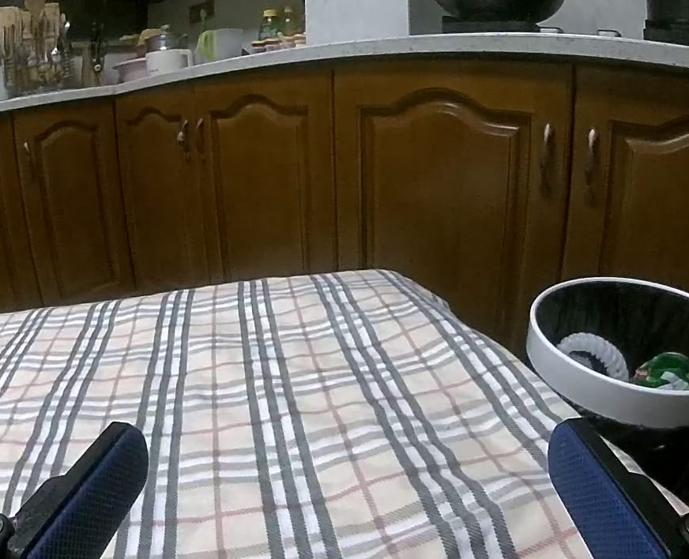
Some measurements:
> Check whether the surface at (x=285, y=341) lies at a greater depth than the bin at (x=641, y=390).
yes
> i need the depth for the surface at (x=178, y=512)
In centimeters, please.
It's roughly 22.0 centimeters from the lens.
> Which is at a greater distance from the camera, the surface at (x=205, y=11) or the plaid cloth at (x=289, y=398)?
The surface at (x=205, y=11) is further away.
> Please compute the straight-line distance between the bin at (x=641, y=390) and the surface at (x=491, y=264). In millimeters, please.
About 558 millimeters.
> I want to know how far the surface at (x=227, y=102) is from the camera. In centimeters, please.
Looks like 106.8 centimeters.
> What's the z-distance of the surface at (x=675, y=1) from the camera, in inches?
Maybe 25.2 inches.
